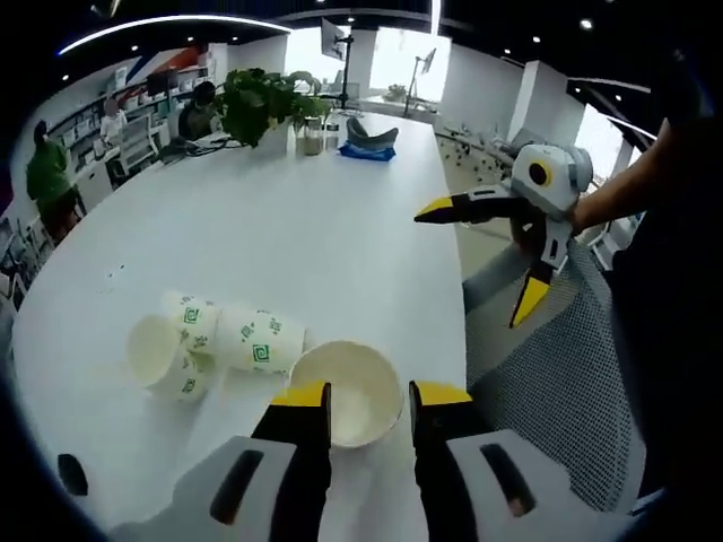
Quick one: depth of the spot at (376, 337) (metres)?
0.276 m
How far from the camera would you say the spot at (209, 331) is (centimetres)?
18.5 cm
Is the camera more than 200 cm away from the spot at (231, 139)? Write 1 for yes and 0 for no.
0
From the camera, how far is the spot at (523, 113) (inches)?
127.2 in
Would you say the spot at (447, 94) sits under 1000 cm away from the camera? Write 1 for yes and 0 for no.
1
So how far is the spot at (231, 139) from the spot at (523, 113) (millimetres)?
5146 mm
